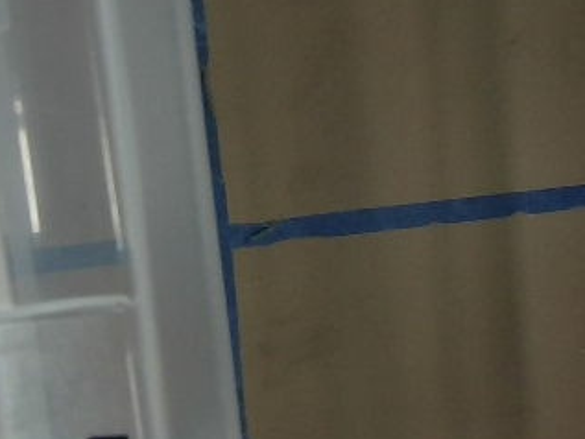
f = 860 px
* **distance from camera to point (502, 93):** 332 millimetres
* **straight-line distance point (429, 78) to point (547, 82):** 48 millimetres
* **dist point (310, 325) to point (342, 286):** 20 millimetres
